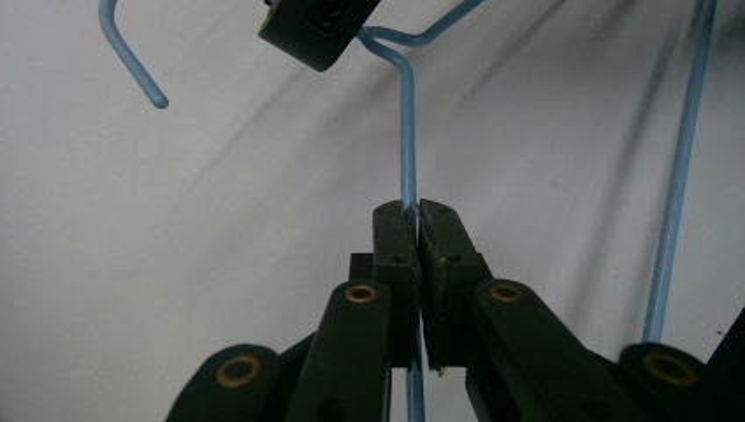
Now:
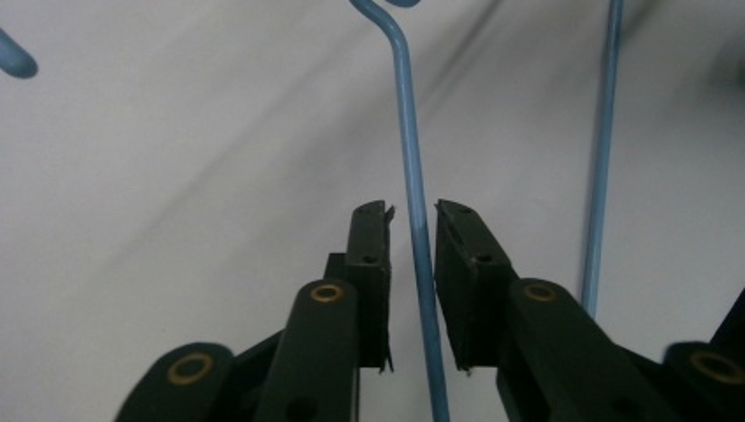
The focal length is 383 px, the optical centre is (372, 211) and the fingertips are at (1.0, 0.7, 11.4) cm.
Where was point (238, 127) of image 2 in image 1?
[283, 140]
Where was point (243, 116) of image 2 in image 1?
[287, 131]
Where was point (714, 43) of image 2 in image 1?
out of view
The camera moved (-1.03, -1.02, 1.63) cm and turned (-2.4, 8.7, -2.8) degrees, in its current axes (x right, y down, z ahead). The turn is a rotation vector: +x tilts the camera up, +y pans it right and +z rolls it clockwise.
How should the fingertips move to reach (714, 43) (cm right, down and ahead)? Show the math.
In image 1: out of view, so can't triangulate
Estimated depth ≈ 16.5 cm
Right of the camera = (x - centre x) × depth / focal length = (714 - 372) × 16.5 / 383 = 14.7 cm
Down from the camera = (y - centre y) × depth / focal length = (43 - 211) × 16.5 / 383 = -7.2 cm
Offset = (right, down, depth) - fingertips = (14.7, -7.2, 16.5) - (1.0, 0.7, 11.4) = (13.7, -7.9, 5.1) cm
Between the fingers? no
